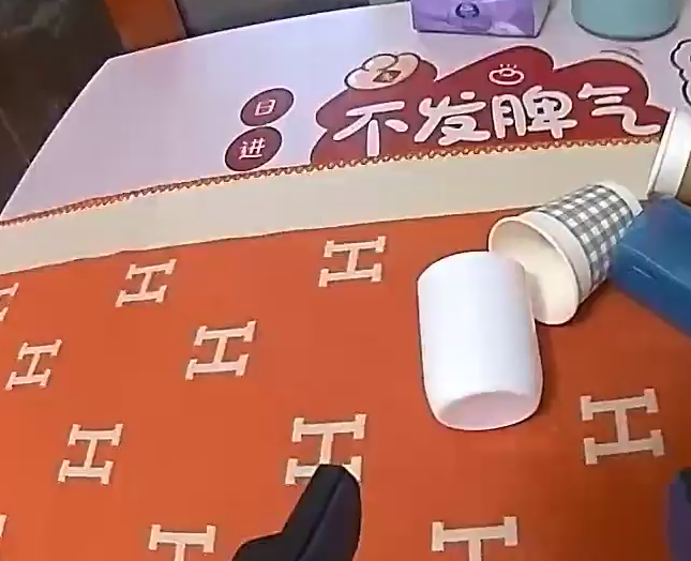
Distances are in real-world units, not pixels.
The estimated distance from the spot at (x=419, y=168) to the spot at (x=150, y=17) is 19.8 in.
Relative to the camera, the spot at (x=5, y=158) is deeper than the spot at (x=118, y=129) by 20.5 in.
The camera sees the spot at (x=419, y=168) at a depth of 21.2 in.
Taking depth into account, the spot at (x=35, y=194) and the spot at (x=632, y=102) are 24.3 in apart.
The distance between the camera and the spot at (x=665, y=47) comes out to 23.4 in.
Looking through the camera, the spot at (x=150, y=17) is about 32.0 in away.
